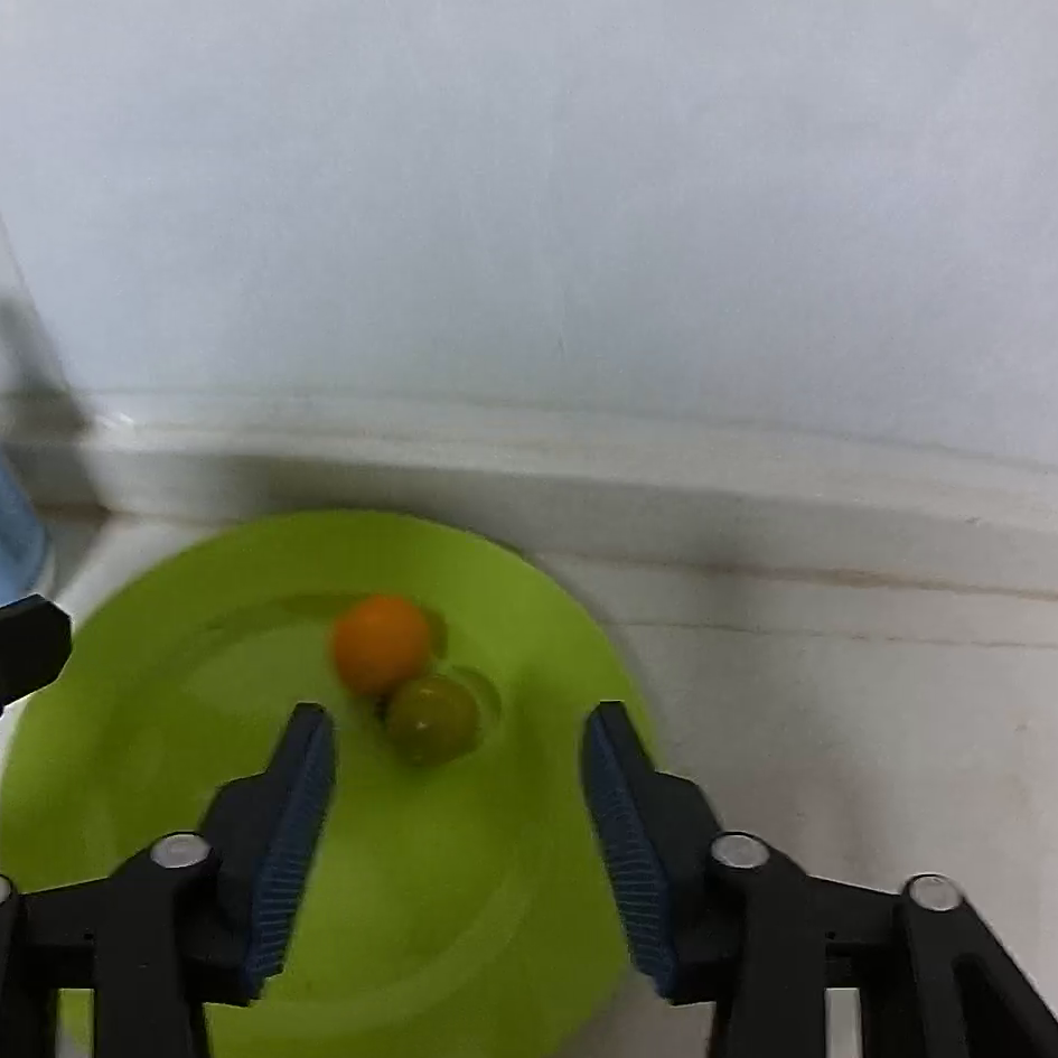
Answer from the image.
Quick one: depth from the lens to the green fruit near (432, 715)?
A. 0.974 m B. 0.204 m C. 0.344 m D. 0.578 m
B
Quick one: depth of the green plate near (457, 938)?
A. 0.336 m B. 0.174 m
B
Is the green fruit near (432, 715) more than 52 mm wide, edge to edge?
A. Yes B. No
B
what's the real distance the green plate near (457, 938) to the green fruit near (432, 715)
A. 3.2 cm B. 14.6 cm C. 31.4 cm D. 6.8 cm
D
